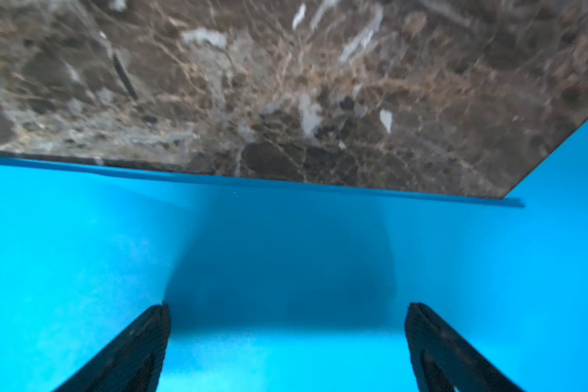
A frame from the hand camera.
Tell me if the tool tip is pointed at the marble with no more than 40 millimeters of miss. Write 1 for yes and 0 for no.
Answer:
0
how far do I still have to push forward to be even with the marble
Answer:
approximately 48 millimeters
